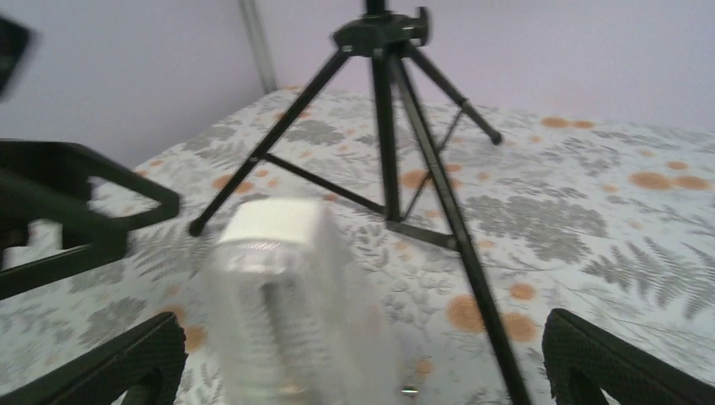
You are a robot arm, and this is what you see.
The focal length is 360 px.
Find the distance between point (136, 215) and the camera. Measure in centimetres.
22.8

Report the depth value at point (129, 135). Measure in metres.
0.657

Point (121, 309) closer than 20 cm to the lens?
no

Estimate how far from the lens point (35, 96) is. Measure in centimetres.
53.5

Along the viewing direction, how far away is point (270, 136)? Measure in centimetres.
34.8

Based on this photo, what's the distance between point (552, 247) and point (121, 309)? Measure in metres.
0.451

